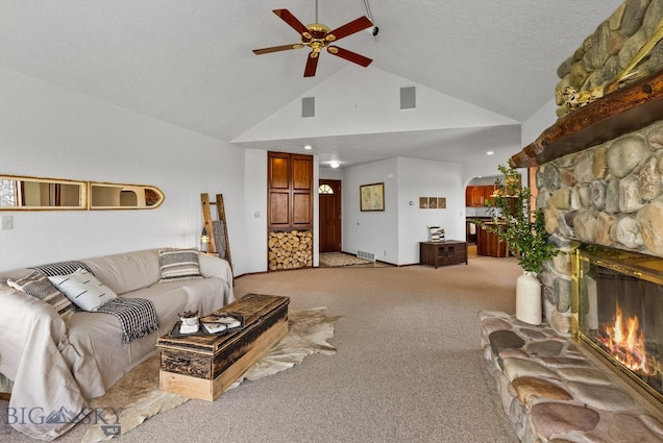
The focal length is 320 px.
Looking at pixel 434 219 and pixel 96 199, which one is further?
pixel 434 219

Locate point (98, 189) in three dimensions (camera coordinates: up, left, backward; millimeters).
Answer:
(348, 2503, -3394)

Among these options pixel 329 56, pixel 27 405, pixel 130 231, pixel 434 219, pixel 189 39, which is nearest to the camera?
pixel 27 405

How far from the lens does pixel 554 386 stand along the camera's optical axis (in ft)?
5.13

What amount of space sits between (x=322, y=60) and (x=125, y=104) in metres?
2.59

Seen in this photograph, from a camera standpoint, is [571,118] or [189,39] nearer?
[571,118]

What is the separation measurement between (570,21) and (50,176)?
4624mm

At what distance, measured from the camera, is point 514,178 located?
2.65 m

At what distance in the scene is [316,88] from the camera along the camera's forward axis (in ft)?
16.6

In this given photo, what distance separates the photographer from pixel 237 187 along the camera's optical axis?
5845 millimetres

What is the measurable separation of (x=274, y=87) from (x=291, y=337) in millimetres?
3451

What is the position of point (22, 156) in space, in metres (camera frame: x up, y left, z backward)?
(0.56, 2.67, -2.73)

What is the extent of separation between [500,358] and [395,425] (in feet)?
2.47

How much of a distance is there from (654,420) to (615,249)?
0.79 metres

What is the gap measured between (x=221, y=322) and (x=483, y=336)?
208 cm

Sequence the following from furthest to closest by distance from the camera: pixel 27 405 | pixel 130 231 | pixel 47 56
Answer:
pixel 130 231
pixel 47 56
pixel 27 405

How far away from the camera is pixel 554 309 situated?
7.30 ft

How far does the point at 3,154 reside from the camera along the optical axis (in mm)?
2599

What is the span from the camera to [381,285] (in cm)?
516

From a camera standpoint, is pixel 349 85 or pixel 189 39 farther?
pixel 349 85

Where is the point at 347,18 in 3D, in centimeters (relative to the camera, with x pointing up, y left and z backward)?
(239, -19, -371)

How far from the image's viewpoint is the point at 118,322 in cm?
241

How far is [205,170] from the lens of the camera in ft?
16.5
